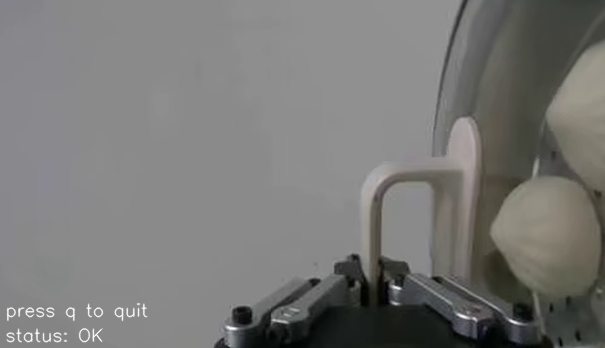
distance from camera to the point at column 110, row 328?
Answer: Looks like 0.570 m.
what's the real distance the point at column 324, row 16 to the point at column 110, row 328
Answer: 0.471 m or so.
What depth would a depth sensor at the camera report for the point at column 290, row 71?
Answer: 0.488 m.
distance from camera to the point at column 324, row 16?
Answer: I'd estimate 0.473 m.
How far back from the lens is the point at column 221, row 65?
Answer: 0.490 m or so.
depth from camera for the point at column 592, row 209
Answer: Depth: 0.229 m.
